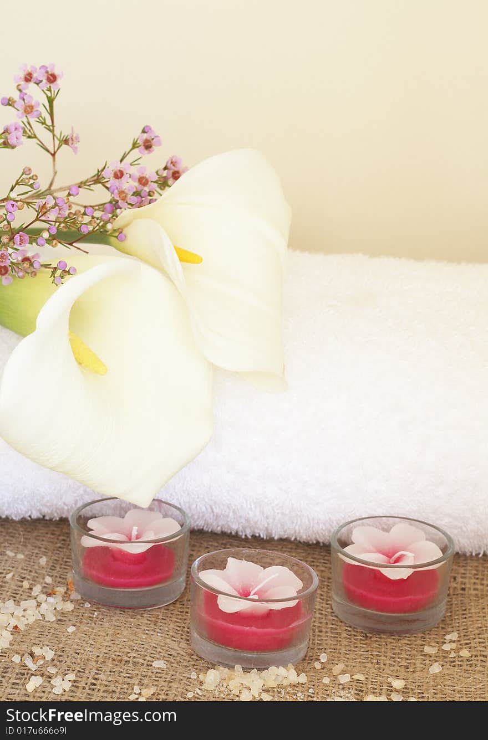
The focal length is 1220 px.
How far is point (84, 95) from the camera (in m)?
0.729
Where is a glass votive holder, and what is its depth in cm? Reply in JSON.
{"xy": [252, 607], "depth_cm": 49.7}
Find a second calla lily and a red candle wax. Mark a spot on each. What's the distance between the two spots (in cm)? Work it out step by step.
Second calla lily: pixel (229, 253), depth ≈ 55.4 cm
Red candle wax: pixel (253, 626), depth ≈ 49.9 cm
Offset across the image ≈ 15.8 cm
Depth offset = 55.4 - 49.9 = 5.5 cm
Total distance = sqrt(offset across the image^2 + depth offset^2) = sqrt(15.8^2 + 5.5^2) = 16.7 cm
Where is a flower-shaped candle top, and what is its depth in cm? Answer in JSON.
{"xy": [253, 586], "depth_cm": 52.3}
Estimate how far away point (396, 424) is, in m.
0.580
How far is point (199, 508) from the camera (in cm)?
60.0
